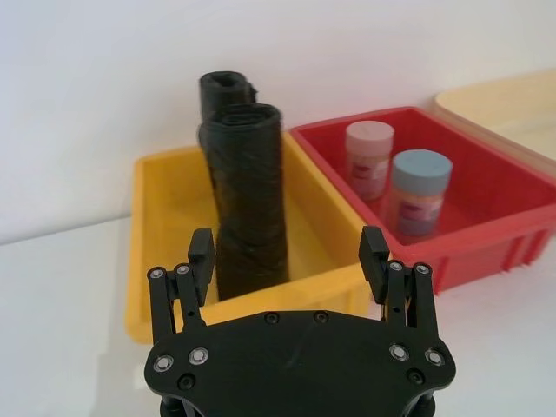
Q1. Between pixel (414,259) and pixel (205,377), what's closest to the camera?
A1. Pixel (205,377), by the look of it.

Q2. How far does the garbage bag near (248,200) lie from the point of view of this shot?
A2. Estimated at 9.1 in.

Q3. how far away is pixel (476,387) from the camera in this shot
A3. 9.3 in.

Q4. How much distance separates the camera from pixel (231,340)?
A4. That's 4.3 in.

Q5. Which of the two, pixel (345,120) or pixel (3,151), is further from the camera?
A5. The farther one is pixel (345,120).

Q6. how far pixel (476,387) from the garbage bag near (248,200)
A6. That's roughly 8.1 in.

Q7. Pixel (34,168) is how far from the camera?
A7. 14.2 in from the camera.

